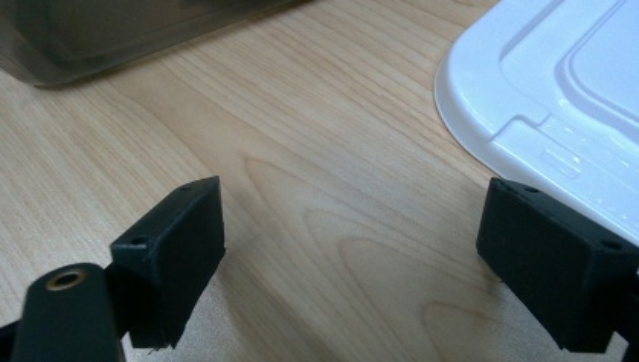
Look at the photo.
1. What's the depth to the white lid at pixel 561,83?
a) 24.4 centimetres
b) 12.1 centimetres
b
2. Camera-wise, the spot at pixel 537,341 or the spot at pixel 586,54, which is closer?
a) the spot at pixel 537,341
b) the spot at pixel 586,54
a
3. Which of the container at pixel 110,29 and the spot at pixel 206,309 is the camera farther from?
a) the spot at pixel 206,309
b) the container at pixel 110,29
b
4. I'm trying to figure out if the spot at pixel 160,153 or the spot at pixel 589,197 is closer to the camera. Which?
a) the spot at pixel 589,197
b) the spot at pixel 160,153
a
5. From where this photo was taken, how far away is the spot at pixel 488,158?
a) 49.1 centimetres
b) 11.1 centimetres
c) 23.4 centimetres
b
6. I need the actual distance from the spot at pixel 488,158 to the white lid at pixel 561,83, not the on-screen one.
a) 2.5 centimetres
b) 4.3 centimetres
b
